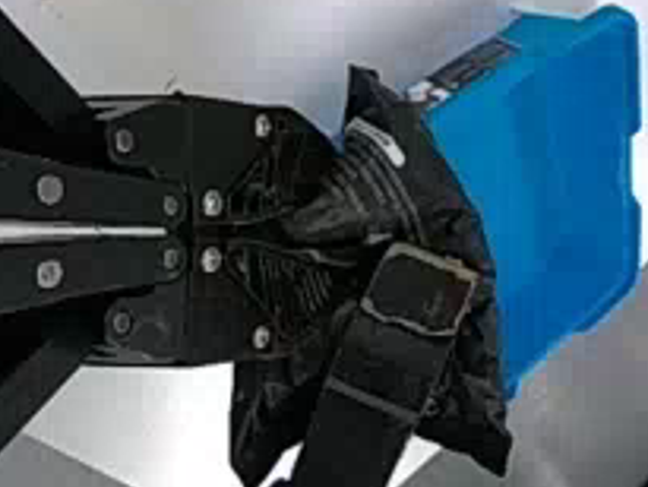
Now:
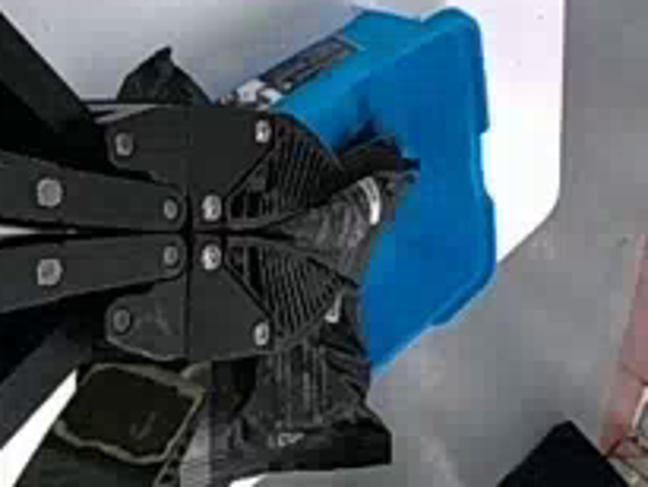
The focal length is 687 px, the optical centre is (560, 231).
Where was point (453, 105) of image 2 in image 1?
[606, 105]
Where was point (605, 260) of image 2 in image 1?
out of view
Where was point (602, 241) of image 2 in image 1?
out of view
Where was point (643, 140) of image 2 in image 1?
out of view
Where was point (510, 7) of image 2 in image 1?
out of view
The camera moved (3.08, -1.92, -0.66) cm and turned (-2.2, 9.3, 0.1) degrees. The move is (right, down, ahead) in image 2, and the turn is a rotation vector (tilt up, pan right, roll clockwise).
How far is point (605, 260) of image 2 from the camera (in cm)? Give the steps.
Match in image 1: out of view, so can't triangulate
Estimated depth ≈ 379.2 cm
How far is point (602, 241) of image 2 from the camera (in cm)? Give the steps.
Match in image 1: out of view, so can't triangulate
Estimated depth ≈ 357.0 cm
